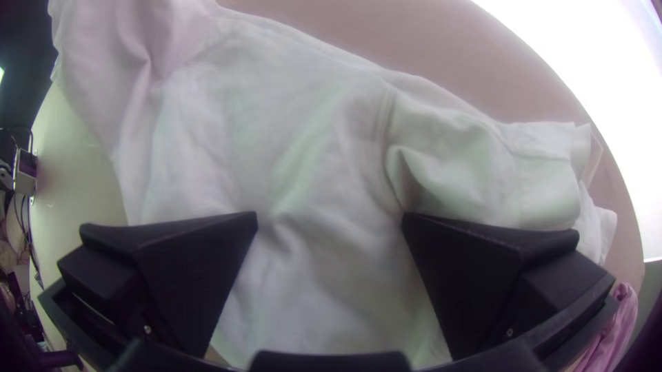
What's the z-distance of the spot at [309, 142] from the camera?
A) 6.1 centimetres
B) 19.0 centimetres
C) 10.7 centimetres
C) 10.7 centimetres

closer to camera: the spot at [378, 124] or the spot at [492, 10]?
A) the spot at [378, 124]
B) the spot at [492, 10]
A) the spot at [378, 124]

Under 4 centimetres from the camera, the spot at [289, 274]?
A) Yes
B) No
B) No

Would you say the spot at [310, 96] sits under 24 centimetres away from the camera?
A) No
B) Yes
B) Yes

